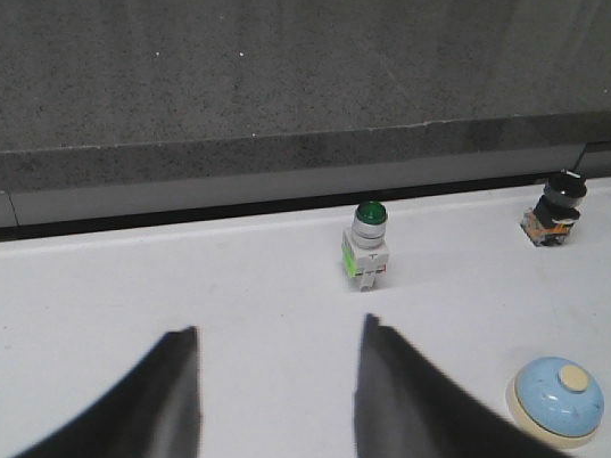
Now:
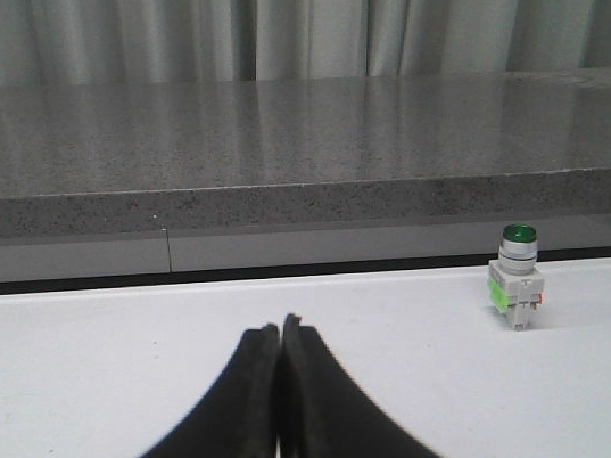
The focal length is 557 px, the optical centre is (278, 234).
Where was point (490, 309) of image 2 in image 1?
[343, 265]
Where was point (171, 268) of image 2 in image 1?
[17, 222]
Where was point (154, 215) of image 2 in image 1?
out of view
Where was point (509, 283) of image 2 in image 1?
[358, 258]
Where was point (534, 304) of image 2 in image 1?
[379, 271]
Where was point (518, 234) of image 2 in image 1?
[370, 216]
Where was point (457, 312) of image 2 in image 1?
[313, 271]
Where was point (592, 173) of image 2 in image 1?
[449, 126]
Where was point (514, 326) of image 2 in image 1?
[361, 288]
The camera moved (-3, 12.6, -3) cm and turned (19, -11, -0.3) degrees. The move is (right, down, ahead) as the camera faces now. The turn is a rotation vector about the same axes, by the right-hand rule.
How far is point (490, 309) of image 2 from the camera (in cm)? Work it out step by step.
Match in image 1: (343, 265)
Lens distortion: small
Without the rotation = (343, 265) rotated by (-19, 11, 0.3) degrees = (466, 468)
Disparity in y = 468 - 309 = 159 px
Pixels from centre = 468 - 234 = 234 px
Depth = (focal length * move down - pixels from centre * move ahead) / disparity = (557 * 12.6 - 234 * (-3)) / 159 = (7018.2 - (-702)) / 159 = 7720.2 / 159 = 48.6 cm
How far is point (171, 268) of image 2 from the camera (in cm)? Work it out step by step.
Match in image 1: (17, 222)
Lens distortion: small
Without the rotation = (17, 222) rotated by (-19, 11, 0.3) degrees = (129, 406)
Disparity in y = 406 - 268 = 138 px
Pixels from centre = 406 - 234 = 172 px
Depth = (focal length * move down - pixels from centre * move ahead) / disparity = (557 * 12.6 - 172 * (-3)) / 138 = (7018.2 - (-516)) / 138 = 7534.2 / 138 = 54.6 cm
